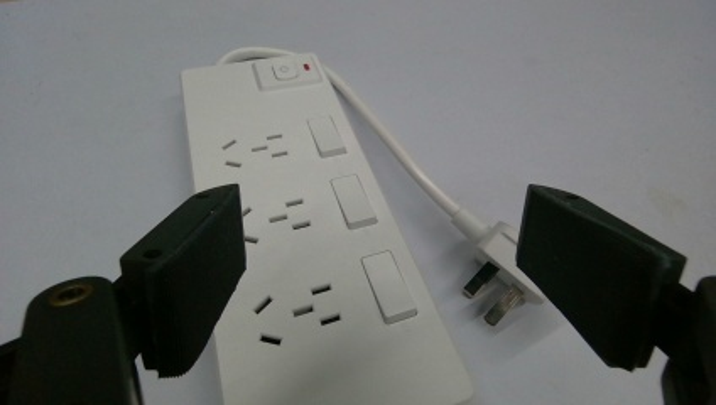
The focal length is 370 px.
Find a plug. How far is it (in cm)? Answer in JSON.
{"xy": [495, 238], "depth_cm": 15.7}
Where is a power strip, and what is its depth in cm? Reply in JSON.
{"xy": [331, 333], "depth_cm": 13.7}
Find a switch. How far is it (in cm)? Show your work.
Position in the image: (395, 304)
Endpoints: (376, 254), (403, 320)
Size in pixels = √((403 − 376)² + (320 − 254)²) = 71 px
Physical size ≈ 2.9 cm
Depth = focal length × physical size / size in pixels = 370 × 2.9 / 71 = 15.1 cm
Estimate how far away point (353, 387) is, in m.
0.127
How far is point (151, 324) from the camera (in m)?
0.067
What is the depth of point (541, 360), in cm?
16.2
